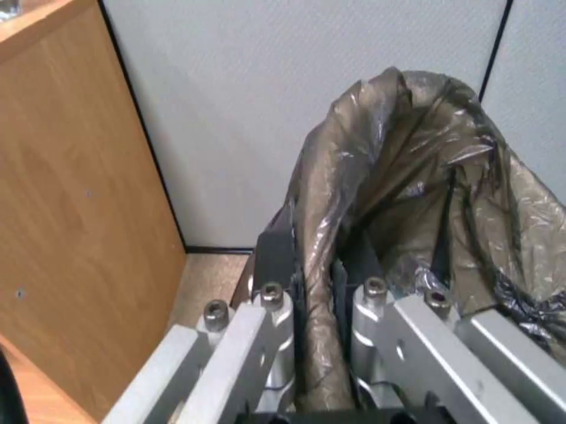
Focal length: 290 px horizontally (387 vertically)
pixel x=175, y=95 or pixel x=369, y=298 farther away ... pixel x=175, y=95
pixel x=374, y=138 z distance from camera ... 5.0in
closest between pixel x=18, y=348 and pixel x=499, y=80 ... pixel x=18, y=348
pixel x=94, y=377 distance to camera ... 15.8in
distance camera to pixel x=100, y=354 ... 16.3in
